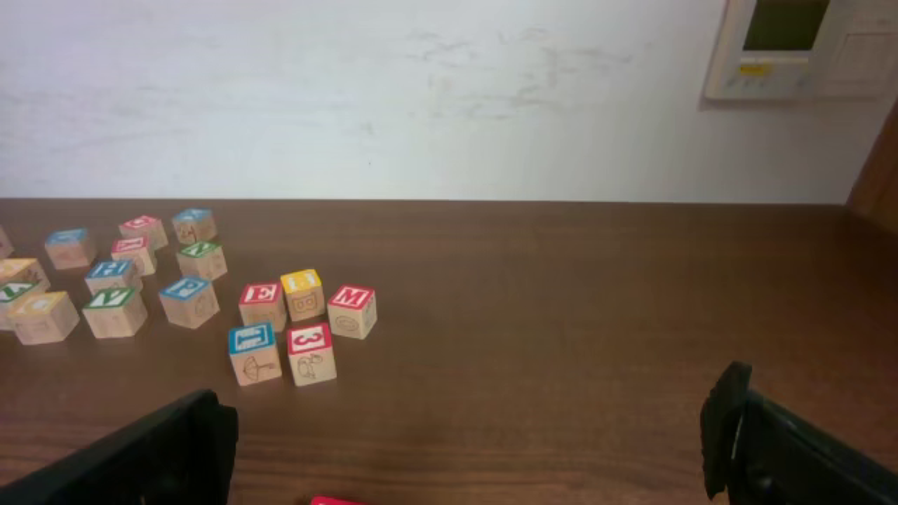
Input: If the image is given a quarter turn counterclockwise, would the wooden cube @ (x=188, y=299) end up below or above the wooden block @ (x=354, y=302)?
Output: below
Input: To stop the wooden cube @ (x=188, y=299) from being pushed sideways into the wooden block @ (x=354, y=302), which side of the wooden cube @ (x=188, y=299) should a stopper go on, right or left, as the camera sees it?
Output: right
